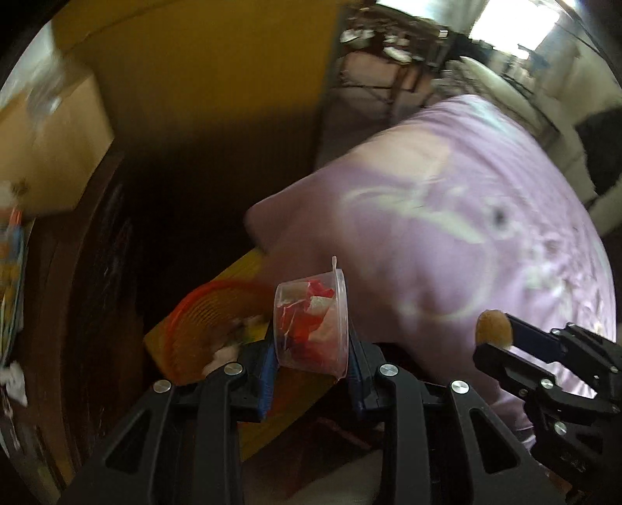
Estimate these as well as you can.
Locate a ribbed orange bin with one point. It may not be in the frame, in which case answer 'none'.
(x=217, y=322)
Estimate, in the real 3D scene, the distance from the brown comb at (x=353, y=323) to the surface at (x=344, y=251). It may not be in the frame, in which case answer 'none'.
none
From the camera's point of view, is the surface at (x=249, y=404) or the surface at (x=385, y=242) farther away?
the surface at (x=385, y=242)
